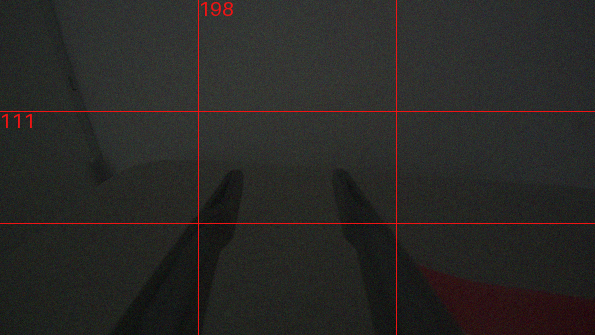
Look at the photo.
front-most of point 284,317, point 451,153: point 284,317
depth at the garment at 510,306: 20.3 cm
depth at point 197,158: 66.9 cm
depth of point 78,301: 19.4 cm
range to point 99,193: 35.0 cm
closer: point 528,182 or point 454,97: point 454,97
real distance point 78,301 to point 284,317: 19.1 cm
